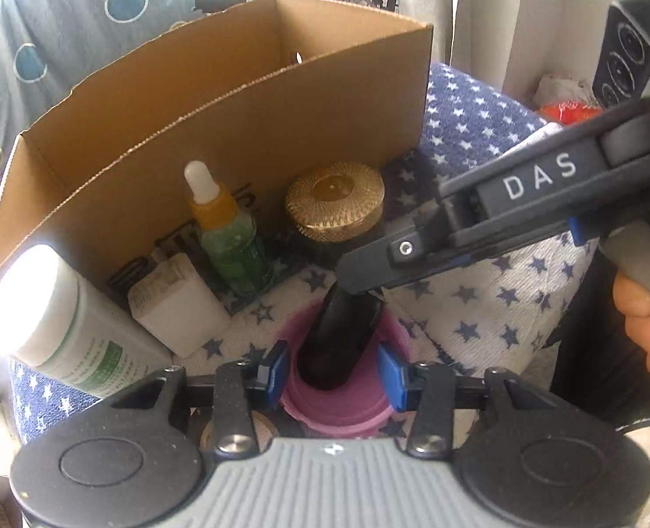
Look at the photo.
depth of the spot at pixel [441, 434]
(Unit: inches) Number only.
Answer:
2.4
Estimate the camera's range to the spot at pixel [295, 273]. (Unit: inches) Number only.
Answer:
8.4
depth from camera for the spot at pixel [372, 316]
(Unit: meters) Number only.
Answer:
0.161
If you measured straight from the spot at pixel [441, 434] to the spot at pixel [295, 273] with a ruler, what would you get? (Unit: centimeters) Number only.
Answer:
16.2
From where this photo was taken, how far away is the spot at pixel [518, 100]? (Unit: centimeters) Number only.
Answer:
111.4
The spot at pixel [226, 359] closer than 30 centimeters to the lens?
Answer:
Yes
